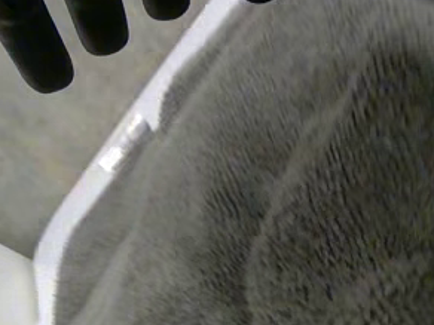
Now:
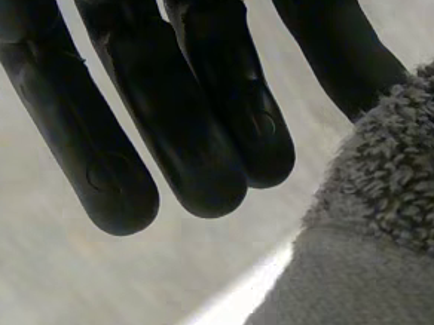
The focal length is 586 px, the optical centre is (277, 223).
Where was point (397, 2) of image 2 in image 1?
out of view
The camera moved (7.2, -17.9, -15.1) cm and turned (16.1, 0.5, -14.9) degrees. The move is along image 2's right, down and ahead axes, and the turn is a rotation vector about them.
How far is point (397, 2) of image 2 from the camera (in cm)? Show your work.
In image 1: out of view, so can't triangulate
Depth ≈ 76.7 cm
